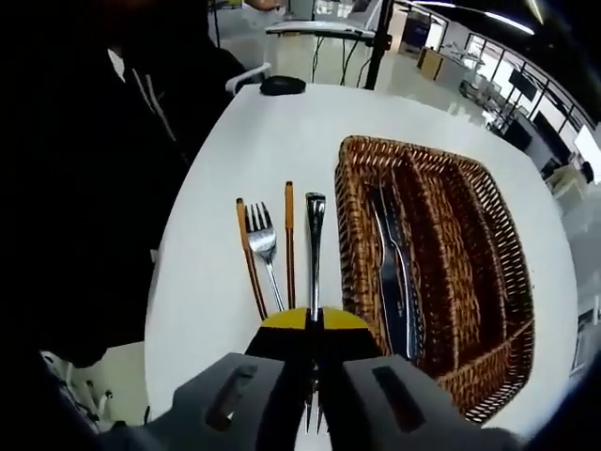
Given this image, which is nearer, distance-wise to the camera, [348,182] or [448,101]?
[348,182]

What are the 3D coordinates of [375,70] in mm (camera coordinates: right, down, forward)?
(220, -513, 518)

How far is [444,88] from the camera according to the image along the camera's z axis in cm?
296.7

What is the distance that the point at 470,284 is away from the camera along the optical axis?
0.567 ft

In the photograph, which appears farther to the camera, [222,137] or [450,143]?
[450,143]

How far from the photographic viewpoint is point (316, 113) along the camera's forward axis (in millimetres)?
327

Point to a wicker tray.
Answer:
(512, 282)

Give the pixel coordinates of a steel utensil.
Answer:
[315, 235]

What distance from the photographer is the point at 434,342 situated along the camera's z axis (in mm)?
133

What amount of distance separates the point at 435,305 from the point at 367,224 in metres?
0.11

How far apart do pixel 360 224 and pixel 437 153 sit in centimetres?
17.5

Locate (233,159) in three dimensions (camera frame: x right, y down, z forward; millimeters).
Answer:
(-109, -84, 253)

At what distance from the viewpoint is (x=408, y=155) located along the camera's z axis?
0.698 feet

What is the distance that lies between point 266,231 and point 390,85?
3.34 metres

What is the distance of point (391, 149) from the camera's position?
223 millimetres

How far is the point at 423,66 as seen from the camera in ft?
10.34

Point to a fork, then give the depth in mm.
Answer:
(264, 245), 189 mm

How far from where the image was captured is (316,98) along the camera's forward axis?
362 mm

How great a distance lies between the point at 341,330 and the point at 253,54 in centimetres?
96.6

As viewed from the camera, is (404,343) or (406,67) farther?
(406,67)
